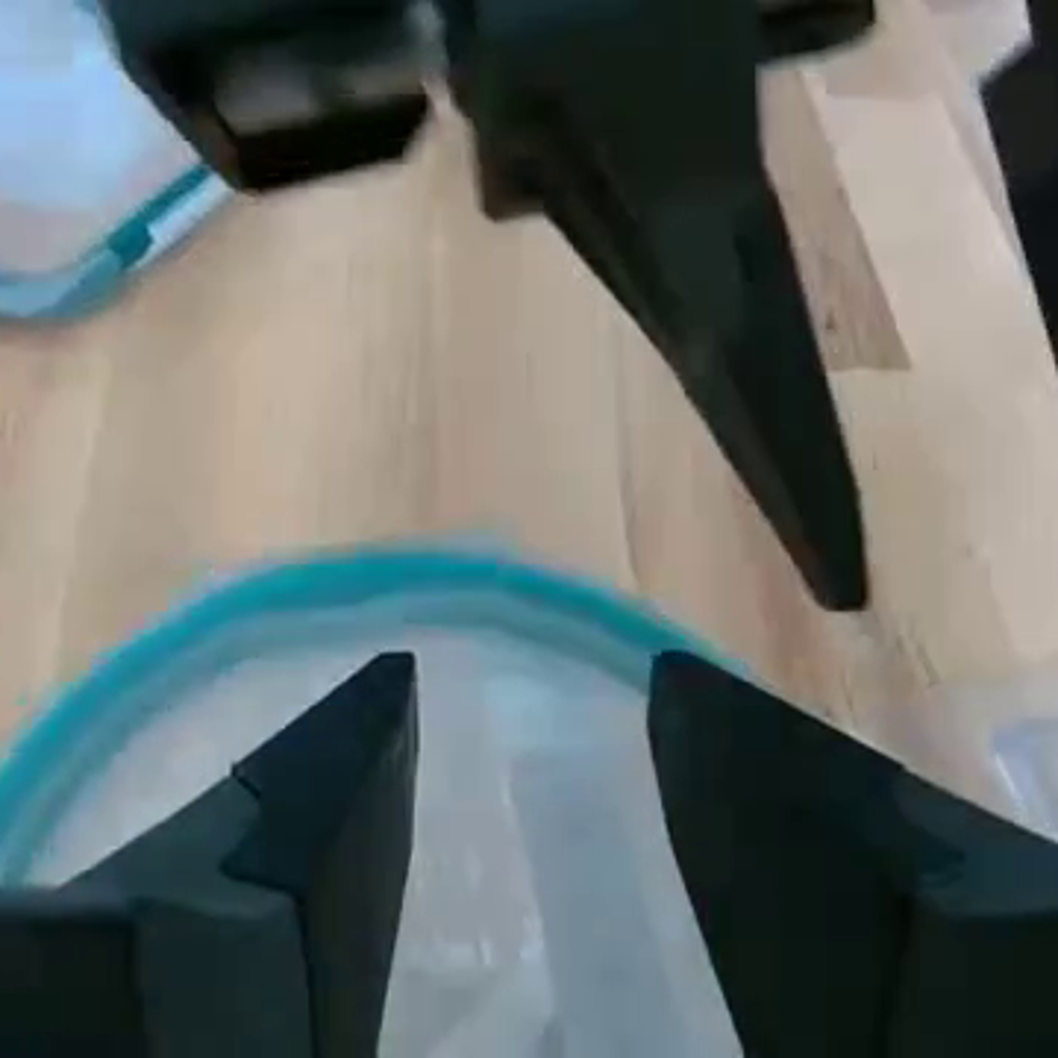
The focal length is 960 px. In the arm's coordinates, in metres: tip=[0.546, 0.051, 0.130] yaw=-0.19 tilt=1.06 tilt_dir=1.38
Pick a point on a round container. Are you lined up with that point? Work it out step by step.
Round container: pixel (551, 950)
Going straight down, the gripper lands at: (516, 960)
Offset right in the picture ≈ 0.007 m
Offset up in the picture ≈ 0.001 m
Picture right, in the arm's axes = (cos(yaw), sin(yaw)) = (cos(-0.19), sin(-0.19)) = (0.982, -0.189)
Picture up, in the arm's axes = (-sin(yaw), cos(yaw)) = (0.189, 0.982)
Move = offset right × picture right + offset up × picture up = 0.007 × (0.982, -0.189) + 0.001 × (0.189, 0.982) = (0.007, 0.000) m
Target = tip + move = (0.546, 0.051) + (0.007, 0.000) = (0.553, 0.051) m
Length of the move = √(0.007² + 0.000²) = 0.007 m
Lined up (within 0.02 m)? 0.007 < 0.02, so yes
